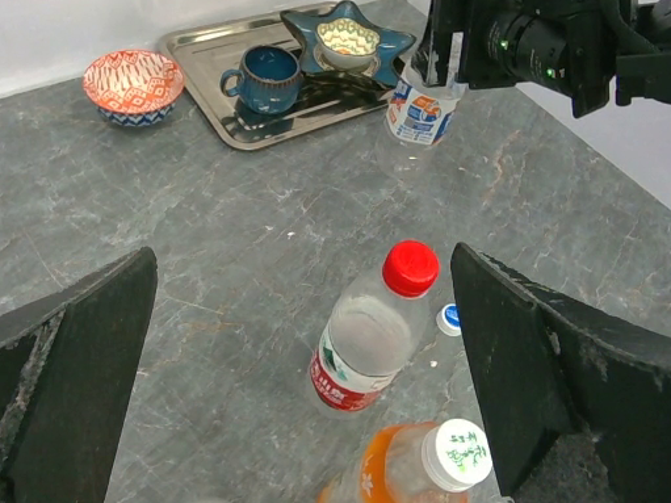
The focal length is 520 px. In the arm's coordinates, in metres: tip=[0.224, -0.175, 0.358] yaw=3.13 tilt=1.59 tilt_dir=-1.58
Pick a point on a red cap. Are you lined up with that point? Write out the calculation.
Red cap: at (411, 265)
Where the gripper would land if lowered vertically: (237, 499)
Error right in the image ≈ 0.083 m
Error up in the image ≈ 0.084 m
Image right, in the arm's axes = (cos(yaw), sin(yaw)) = (cos(3.13), sin(3.13)) = (-1.000, 0.012)
Image up, in the arm's axes = (-sin(yaw), cos(yaw)) = (-0.012, -1.000)
Move = error right · image right + error up · image up = 0.083 · (-1.000, 0.012) + 0.084 · (-0.012, -1.000) = (-0.084, -0.083) m
Goal = tip + move = (0.224, -0.175) + (-0.084, -0.083) = (0.140, -0.258) m
Distance to move = √((-0.084)² + (-0.083)²) = 0.118 m
Lined up (within 0.02 m)? 0.118 ≥ 0.02, so no
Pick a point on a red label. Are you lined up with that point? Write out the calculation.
Red label: at (344, 399)
Where the gripper would land if lowered vertically: (237, 499)
Error right in the image ≈ 0.076 m
Error up in the image ≈ 0.060 m
Image right, in the arm's axes = (cos(yaw), sin(yaw)) = (cos(3.13), sin(3.13)) = (-1.000, 0.012)
Image up, in the arm's axes = (-sin(yaw), cos(yaw)) = (-0.012, -1.000)
Move = error right · image right + error up · image up = 0.076 · (-1.000, 0.012) + 0.060 · (-0.012, -1.000) = (-0.077, -0.059) m
Goal = tip + move = (0.224, -0.175) + (-0.077, -0.059) = (0.147, -0.234) m
Distance to move = √((-0.077)² + (-0.059)²) = 0.097 m
Lined up (within 0.02 m)? 0.097 ≥ 0.02, so no
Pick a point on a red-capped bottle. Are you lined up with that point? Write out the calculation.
Red-capped bottle: at (378, 318)
Where the gripper would land if lowered vertically: (237, 499)
Error right in the image ≈ 0.075 m
Error up in the image ≈ 0.074 m
Image right, in the arm's axes = (cos(yaw), sin(yaw)) = (cos(3.13), sin(3.13)) = (-1.000, 0.012)
Image up, in the arm's axes = (-sin(yaw), cos(yaw)) = (-0.012, -1.000)
Move = error right · image right + error up · image up = 0.075 · (-1.000, 0.012) + 0.074 · (-0.012, -1.000) = (-0.076, -0.073) m
Goal = tip + move = (0.224, -0.175) + (-0.076, -0.073) = (0.148, -0.248) m
Distance to move = √((-0.076)² + (-0.073)²) = 0.105 m
Lined up (within 0.02 m)? 0.105 ≥ 0.02, so no
